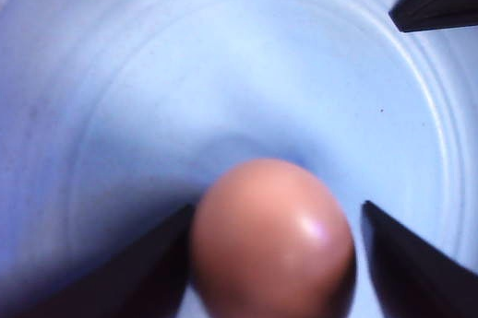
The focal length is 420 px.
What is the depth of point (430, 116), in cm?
17.9
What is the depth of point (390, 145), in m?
0.170
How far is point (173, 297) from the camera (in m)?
0.105
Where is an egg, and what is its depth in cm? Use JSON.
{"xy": [271, 249], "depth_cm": 9.9}
